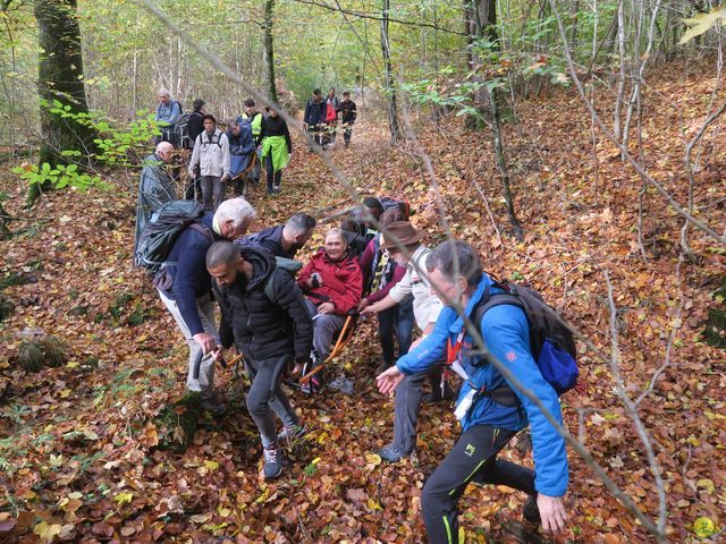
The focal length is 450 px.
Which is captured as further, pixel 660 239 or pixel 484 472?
pixel 660 239

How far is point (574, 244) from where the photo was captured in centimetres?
625

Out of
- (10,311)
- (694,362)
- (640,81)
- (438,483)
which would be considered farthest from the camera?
(10,311)

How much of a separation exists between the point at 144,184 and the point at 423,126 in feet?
25.5

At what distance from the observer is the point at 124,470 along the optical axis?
3.40 meters

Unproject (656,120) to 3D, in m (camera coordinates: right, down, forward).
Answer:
(5.55, -2.87, 8.51)

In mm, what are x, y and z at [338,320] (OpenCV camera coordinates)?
(-261, 516, 4812)

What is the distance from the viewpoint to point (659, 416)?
4.21 meters

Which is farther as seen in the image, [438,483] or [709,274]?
[709,274]

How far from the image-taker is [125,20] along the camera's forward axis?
39.8 ft

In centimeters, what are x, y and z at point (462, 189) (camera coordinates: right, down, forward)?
(182, -151, 823)

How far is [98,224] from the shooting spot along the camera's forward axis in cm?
867

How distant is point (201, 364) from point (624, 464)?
12.5 ft

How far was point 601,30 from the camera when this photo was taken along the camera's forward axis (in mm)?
12641

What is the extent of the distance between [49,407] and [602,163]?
27.2ft

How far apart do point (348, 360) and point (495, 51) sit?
14.2 ft

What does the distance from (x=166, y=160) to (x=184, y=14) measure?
32.4 ft

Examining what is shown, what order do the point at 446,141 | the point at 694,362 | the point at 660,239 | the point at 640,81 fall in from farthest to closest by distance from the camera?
the point at 446,141 > the point at 660,239 > the point at 694,362 > the point at 640,81

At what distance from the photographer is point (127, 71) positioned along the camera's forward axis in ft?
53.3

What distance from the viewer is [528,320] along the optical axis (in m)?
2.43

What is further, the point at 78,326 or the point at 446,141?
the point at 446,141

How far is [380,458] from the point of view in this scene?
13.0 feet

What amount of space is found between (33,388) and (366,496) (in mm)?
3677
